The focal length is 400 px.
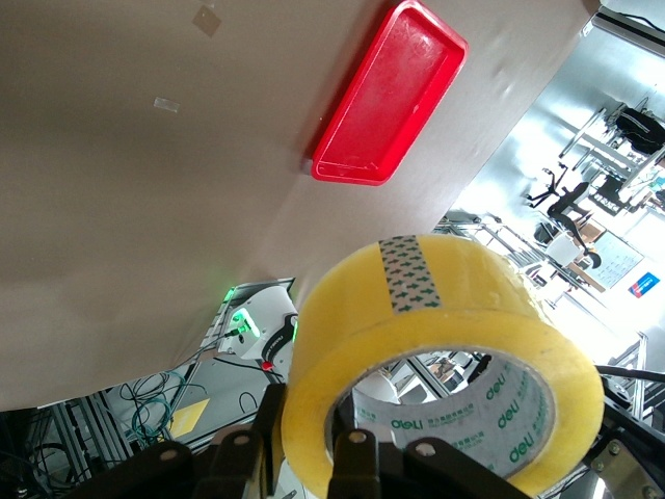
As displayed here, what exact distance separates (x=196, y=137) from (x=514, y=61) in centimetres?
84.2

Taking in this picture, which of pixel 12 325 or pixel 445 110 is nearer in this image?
pixel 12 325

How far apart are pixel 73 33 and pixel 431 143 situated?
2.643 ft

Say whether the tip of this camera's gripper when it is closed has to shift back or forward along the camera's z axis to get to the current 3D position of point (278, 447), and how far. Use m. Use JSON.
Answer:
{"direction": "back", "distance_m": 0.027}

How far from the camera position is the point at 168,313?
81.3 cm

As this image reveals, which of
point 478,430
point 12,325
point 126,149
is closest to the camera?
point 478,430

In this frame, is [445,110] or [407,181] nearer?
[445,110]

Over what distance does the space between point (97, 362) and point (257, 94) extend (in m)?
0.59

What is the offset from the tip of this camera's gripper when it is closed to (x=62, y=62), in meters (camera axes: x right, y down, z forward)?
(-0.270, -0.258, 0.246)

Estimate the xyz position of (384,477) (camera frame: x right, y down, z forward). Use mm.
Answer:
(13, 60, 107)

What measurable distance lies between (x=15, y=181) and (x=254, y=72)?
322 millimetres

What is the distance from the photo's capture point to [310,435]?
13.4cm

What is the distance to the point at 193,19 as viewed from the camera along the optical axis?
18.16 inches

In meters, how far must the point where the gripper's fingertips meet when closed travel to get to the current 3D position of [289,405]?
0.04

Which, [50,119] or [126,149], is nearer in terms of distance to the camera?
[50,119]

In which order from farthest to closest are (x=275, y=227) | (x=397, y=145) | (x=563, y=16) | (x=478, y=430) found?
(x=563, y=16) → (x=397, y=145) → (x=275, y=227) → (x=478, y=430)

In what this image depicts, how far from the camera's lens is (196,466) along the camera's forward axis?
0.11 m

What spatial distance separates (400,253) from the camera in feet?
0.46

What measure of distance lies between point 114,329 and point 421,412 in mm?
716

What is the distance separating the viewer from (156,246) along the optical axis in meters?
0.67

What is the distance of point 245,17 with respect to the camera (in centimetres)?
49.8

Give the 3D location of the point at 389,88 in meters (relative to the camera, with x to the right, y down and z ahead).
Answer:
(0.101, -0.312, 0.759)

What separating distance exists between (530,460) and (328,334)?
3.45 inches

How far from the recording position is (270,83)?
0.59m

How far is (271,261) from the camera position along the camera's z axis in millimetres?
928

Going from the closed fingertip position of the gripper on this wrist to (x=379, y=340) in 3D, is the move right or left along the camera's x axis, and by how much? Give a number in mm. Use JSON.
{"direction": "right", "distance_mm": 23}

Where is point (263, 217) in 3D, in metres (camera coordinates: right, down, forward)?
(-0.143, -0.072, 0.799)
